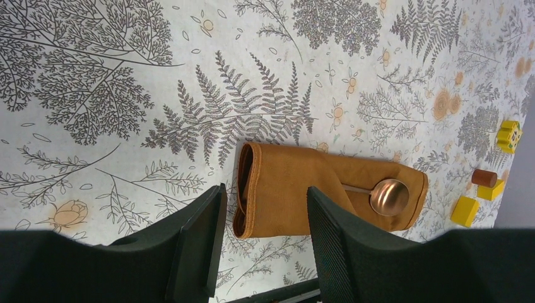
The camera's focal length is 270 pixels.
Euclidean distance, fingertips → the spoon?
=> around 0.238 meters
